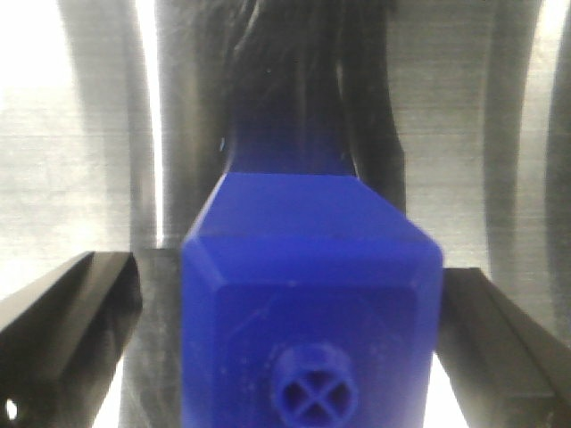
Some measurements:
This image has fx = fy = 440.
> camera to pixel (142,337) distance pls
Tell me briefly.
Approximately 0.136 metres.
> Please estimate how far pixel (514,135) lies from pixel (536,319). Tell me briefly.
Approximately 0.059 metres.
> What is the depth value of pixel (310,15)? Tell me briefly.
Around 0.120 metres.
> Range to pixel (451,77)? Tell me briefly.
Looks like 0.128 metres.
